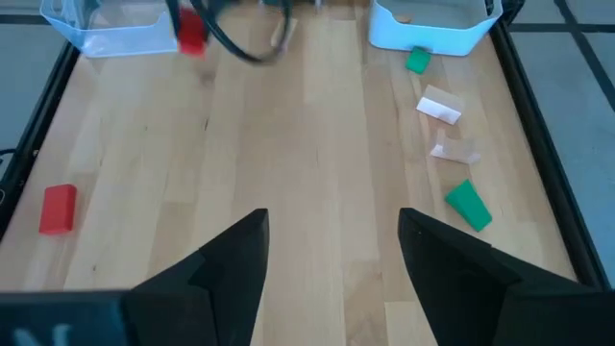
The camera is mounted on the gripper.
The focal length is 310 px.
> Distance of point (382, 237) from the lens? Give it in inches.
About 15.7 in from the camera.
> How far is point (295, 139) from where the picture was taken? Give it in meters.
0.460 m.
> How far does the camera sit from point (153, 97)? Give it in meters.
Maybe 0.488 m.
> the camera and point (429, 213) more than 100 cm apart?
No.
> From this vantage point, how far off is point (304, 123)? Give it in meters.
It's 0.472 m away.
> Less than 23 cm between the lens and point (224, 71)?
No.
